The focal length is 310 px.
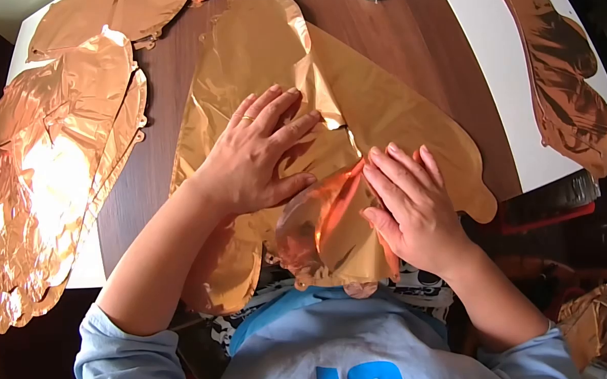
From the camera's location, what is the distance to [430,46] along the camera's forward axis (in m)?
0.367

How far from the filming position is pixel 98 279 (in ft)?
1.123

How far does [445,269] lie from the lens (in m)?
0.295

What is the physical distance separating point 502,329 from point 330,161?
0.288 meters

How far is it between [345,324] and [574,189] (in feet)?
2.191

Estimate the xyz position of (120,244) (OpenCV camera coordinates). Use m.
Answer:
(-0.231, 0.074, 0.344)

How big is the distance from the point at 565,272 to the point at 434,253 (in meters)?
0.711

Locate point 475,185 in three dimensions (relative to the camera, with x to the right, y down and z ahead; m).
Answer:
(0.208, -0.001, 0.342)

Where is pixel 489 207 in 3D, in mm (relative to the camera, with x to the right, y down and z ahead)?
(228, 28, 338)

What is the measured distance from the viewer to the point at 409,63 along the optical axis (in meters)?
0.365

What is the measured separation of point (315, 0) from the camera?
1.261 ft

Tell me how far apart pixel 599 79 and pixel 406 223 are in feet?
1.657

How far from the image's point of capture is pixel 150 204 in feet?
1.151

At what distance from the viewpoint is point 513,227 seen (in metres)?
0.593

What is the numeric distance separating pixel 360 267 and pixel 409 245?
6.0 centimetres

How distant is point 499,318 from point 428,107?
0.883 ft

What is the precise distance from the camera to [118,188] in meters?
0.355

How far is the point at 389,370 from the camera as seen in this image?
0.795 ft
